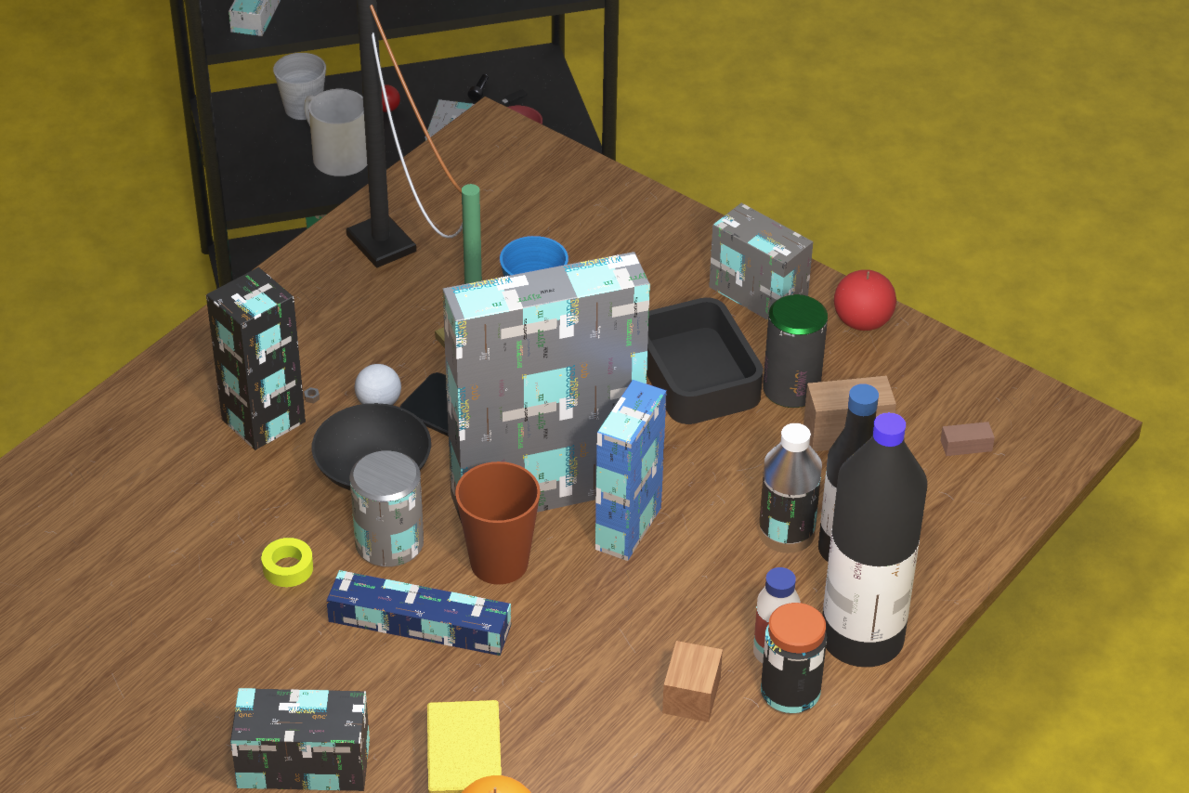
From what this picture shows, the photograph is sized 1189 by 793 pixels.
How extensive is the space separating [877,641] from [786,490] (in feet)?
0.624

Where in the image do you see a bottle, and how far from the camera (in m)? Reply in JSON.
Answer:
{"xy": [790, 492], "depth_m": 2.670}

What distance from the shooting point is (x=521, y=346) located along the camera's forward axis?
102.19 inches

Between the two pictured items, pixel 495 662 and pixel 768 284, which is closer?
pixel 495 662

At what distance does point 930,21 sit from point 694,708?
2.452 metres

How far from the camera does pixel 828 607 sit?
2.602 m

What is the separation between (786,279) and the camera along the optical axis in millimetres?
2948

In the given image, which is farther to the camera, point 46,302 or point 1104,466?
point 46,302

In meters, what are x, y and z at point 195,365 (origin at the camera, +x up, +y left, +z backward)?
(0.036, 0.462, -2.936)

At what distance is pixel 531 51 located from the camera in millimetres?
4108

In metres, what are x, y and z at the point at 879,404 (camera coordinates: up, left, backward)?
(-0.009, -0.316, -2.813)

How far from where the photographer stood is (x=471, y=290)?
2577mm

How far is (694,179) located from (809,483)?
70.20 inches

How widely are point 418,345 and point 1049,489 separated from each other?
0.744 meters

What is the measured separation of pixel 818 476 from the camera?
2.675m

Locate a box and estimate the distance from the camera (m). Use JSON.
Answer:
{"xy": [419, 612], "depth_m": 2.621}

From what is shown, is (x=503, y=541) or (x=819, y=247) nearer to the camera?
(x=503, y=541)

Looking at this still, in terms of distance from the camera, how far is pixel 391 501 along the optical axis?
2641mm

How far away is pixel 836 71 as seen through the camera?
181.63 inches
